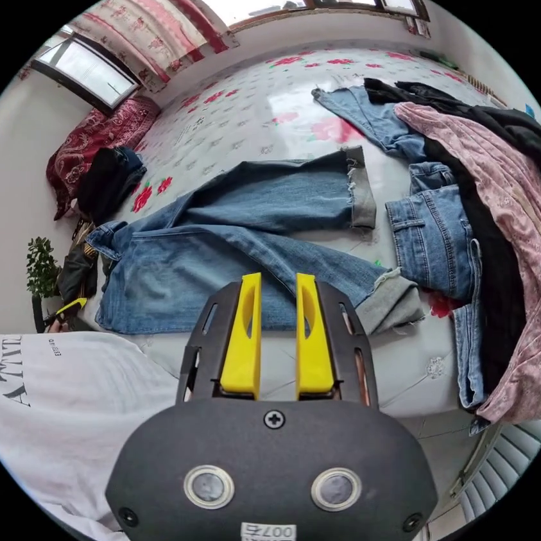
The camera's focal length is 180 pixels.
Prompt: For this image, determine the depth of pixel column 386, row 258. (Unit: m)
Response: 0.254

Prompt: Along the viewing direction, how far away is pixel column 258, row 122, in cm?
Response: 48.5

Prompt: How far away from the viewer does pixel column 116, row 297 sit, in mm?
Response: 476

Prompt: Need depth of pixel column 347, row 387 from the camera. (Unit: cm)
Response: 5.4

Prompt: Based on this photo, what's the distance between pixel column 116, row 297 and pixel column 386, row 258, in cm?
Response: 74.9

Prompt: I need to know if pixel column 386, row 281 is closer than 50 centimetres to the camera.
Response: yes

